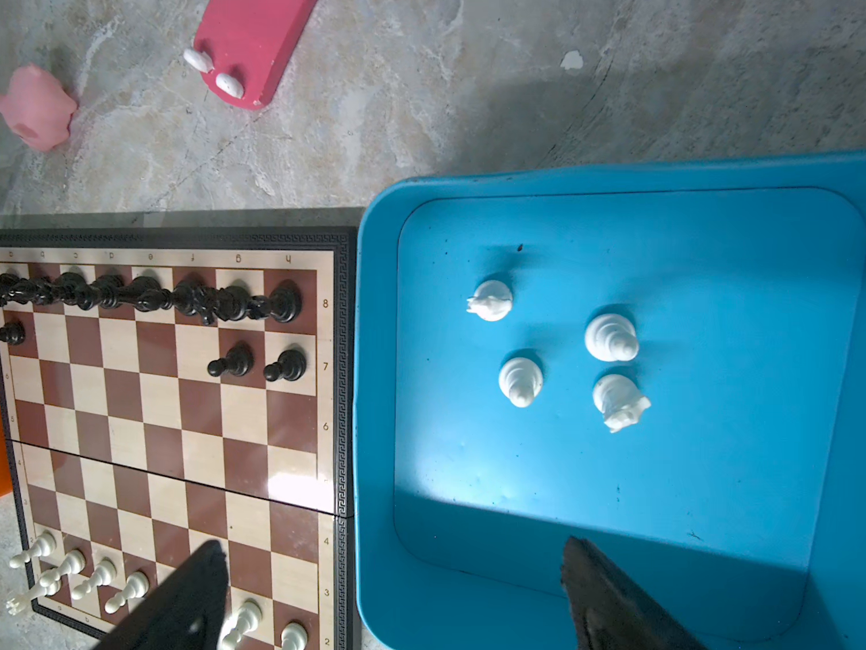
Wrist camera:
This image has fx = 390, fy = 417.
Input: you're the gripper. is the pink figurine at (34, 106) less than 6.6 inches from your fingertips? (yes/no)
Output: no
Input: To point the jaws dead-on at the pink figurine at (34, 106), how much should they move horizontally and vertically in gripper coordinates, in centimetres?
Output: Go 20.9 centimetres left and 10.0 centimetres up.
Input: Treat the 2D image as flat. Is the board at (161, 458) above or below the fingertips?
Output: In the 2D image, the board at (161, 458) is above the fingertips.
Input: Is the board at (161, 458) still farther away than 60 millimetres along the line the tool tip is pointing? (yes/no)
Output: yes
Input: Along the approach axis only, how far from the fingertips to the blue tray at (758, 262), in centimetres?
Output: Approx. 8.7 centimetres.
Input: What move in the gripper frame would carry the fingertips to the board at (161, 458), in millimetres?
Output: The hand-frame displacement from the fingertips to the board at (161, 458) is 146 millimetres left, 88 millimetres down and 130 millimetres forward.
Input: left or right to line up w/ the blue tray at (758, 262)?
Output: Right, as far as I can tell.
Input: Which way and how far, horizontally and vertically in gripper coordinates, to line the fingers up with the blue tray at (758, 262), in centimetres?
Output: Move the gripper 14.7 centimetres right and 4.4 centimetres up.
